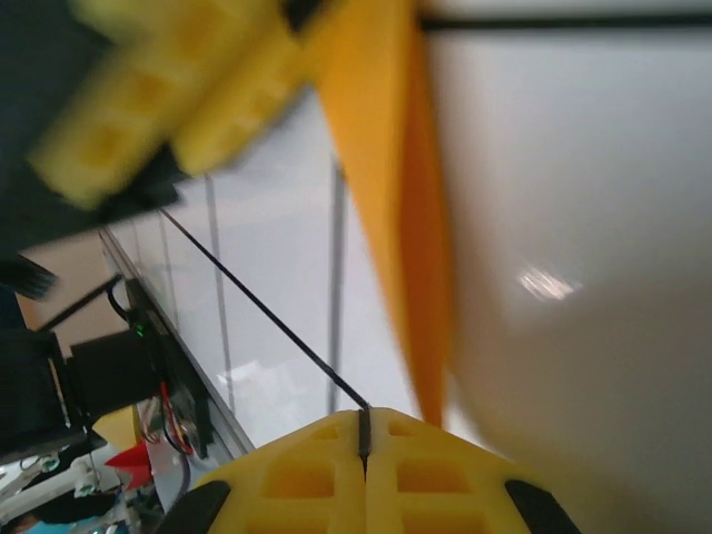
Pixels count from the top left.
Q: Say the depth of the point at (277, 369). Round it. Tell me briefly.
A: 18 centimeters.
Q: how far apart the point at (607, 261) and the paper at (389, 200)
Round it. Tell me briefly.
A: Just about 4 centimeters.
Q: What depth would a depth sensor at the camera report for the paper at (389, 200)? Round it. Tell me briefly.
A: 9 centimeters from the camera.
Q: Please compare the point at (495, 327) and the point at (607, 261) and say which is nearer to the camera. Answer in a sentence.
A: That would be the point at (607, 261).
